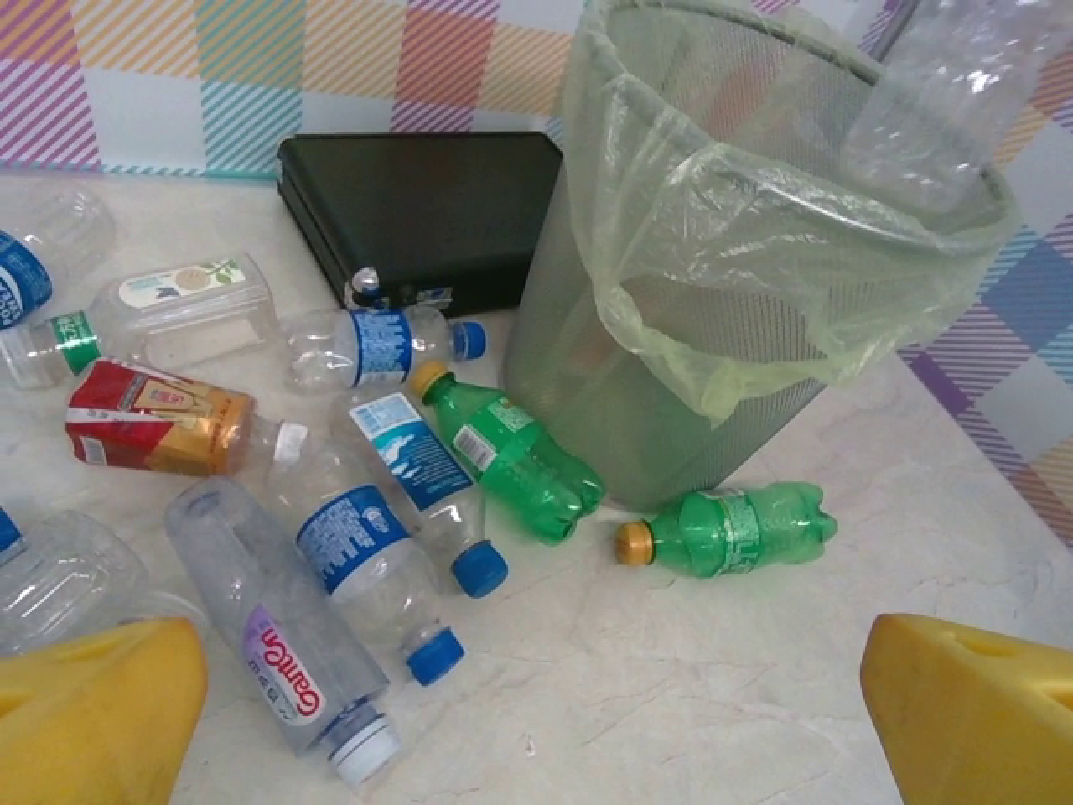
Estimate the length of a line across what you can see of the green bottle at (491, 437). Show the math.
True size ≈ 16.1 cm
Opposite edges: (418, 370), (579, 517)
Apparent size = sqrt((579 - 418)^2 + (517 - 370)^2) = 218 px
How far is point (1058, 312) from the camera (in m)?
0.697
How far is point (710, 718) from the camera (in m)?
0.419
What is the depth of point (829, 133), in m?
0.476
